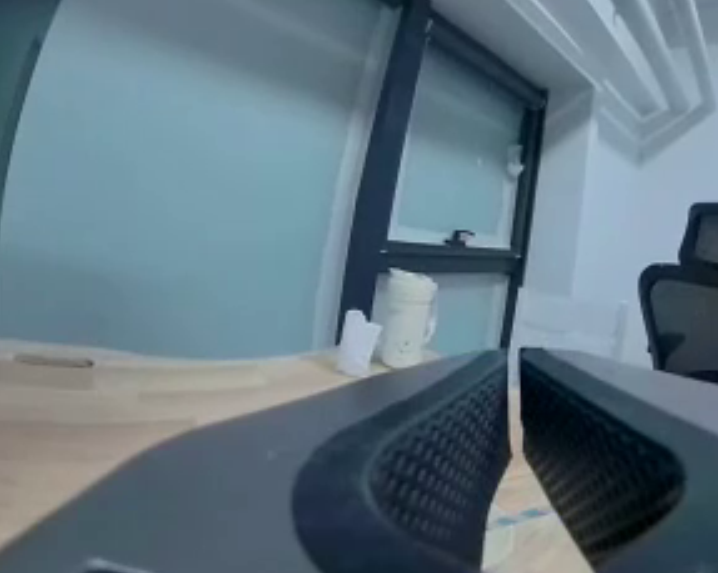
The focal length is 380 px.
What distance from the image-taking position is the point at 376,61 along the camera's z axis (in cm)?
109.8

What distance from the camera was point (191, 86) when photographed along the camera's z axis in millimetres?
871

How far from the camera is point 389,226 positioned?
3.949 feet

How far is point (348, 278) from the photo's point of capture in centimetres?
119.8

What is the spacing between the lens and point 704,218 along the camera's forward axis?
1.895 feet

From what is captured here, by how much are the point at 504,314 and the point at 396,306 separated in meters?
1.21

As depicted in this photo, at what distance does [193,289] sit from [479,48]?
1.29 metres

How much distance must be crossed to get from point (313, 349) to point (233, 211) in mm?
489

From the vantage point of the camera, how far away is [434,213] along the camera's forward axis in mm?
1411

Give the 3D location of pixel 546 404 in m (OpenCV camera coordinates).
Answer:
(0.047, 0.035, 0.097)

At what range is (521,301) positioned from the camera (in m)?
1.17

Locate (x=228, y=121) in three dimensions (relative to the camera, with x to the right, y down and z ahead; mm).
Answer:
(-356, -395, 948)

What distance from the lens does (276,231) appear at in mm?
1110

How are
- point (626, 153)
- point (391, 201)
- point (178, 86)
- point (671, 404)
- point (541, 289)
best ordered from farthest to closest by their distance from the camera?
1. point (626, 153)
2. point (541, 289)
3. point (391, 201)
4. point (178, 86)
5. point (671, 404)

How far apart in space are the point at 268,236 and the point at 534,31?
1.13 metres

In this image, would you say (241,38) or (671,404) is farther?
(241,38)

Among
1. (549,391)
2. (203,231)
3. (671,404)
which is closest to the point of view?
(671,404)

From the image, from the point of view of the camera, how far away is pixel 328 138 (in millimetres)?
1110

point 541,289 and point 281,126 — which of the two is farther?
point 541,289

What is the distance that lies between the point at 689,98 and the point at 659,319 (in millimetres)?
1870

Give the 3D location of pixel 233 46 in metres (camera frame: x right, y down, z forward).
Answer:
(-0.367, -0.580, 0.884)

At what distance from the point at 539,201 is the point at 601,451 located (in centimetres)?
175.8

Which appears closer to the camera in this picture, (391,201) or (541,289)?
(391,201)
